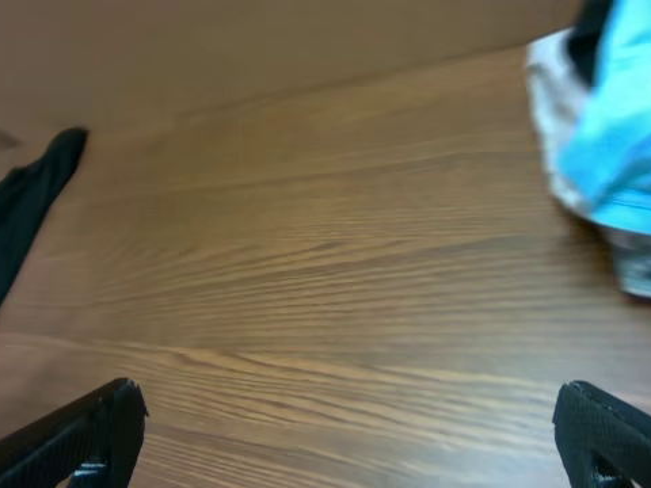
The scene depth at pixel x=254, y=111 is 24.8 inches.
From the lens, pixel x=280, y=285 is about 17.5 inches away.
The range from the camera to pixel x=535, y=320 is 12.7 inches.
Seen from the camera, pixel x=507, y=220 lies at a depth of 14.8 inches.
From the lens, pixel x=497, y=121 is about 17.3 inches away.
Pixel x=385, y=312 and pixel x=639, y=111 are 9.2 inches apart.
Between pixel x=639, y=111 and pixel x=385, y=312, the greater distance from the camera belongs to pixel x=385, y=312.
